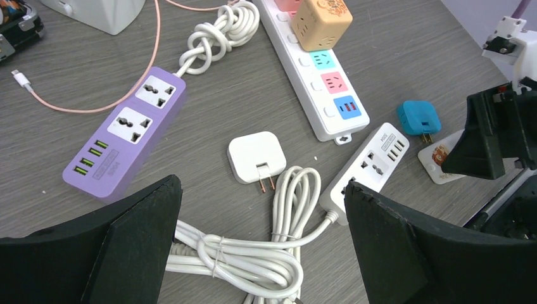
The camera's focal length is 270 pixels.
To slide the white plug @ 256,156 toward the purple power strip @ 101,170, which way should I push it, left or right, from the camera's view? Left
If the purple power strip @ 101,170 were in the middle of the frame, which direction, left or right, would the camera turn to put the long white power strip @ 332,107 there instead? Right
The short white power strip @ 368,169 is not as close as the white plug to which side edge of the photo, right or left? Left
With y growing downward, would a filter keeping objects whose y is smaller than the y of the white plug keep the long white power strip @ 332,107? Yes
